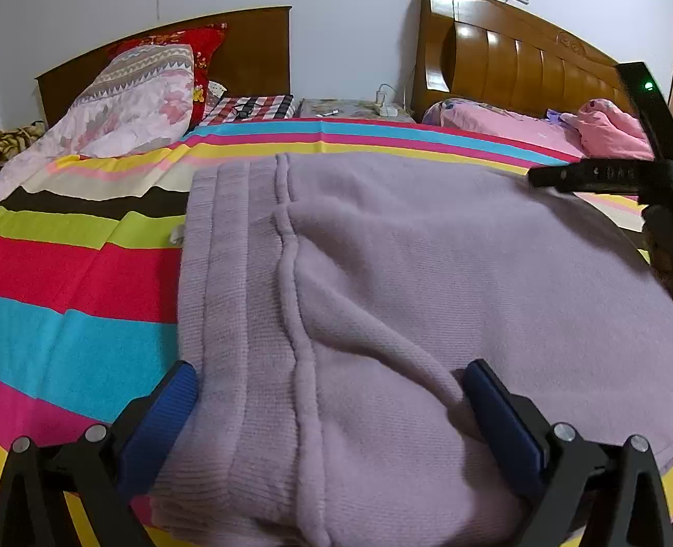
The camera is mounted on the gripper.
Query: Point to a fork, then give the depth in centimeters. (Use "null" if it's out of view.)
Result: null
Query: How far does the spot at (244,425) lie from the point of view of this shot? Tell me briefly.
Result: Roughly 8.9 centimeters from the viewpoint.
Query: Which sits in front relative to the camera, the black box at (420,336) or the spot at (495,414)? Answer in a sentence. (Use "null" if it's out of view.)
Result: null
Query: Find a wooden headboard. Give the pixel, then the depth in centimeters. (Use "null" if it's out of view.)
Result: (513,59), 114.9 centimeters
